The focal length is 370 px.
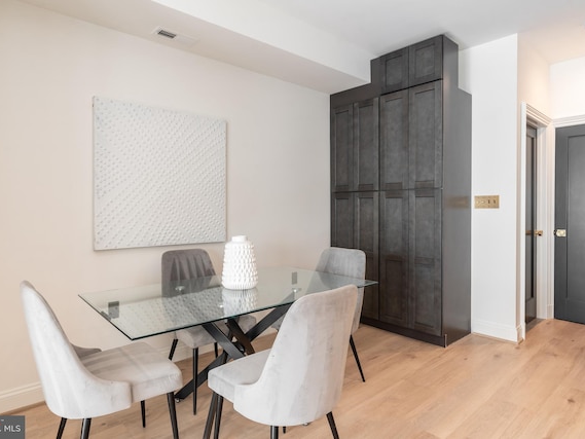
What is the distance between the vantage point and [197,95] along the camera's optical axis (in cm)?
304

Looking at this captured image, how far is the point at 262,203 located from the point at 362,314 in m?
1.57

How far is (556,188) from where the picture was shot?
397 centimetres

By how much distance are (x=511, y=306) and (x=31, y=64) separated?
4.09 meters

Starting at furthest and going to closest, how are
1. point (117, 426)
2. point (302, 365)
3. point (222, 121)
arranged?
point (222, 121)
point (117, 426)
point (302, 365)

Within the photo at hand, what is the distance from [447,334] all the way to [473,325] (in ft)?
1.60

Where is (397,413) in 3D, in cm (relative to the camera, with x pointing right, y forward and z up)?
(61, 219, -113)

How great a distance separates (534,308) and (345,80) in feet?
10.1

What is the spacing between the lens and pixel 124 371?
163 centimetres

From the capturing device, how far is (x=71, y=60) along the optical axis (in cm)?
240

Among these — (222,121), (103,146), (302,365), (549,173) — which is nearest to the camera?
(302,365)

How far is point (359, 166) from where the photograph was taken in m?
3.89

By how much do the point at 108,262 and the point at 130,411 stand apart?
983mm

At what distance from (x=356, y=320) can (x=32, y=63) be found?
2.65 meters

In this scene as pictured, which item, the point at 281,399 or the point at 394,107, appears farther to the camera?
the point at 394,107

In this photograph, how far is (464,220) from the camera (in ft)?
11.5

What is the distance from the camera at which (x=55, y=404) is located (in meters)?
1.42

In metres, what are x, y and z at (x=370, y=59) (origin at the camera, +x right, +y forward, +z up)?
(0.78, 3.74, 1.60)

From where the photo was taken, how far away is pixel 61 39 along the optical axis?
2363 millimetres

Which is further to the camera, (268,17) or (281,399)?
(268,17)

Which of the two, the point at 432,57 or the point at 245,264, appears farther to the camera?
the point at 432,57

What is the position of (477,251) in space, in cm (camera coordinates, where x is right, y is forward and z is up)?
(175, 357, -30)

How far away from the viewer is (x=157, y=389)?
1.58 metres
